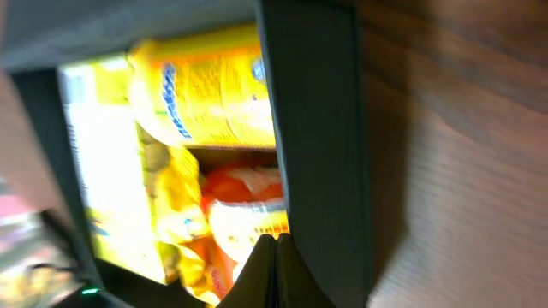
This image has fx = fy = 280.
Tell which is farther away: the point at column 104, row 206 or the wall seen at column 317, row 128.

point at column 104, row 206

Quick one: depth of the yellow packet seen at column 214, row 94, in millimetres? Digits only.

116

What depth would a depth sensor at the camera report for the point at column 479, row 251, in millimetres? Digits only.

138

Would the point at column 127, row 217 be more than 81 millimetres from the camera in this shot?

Yes.

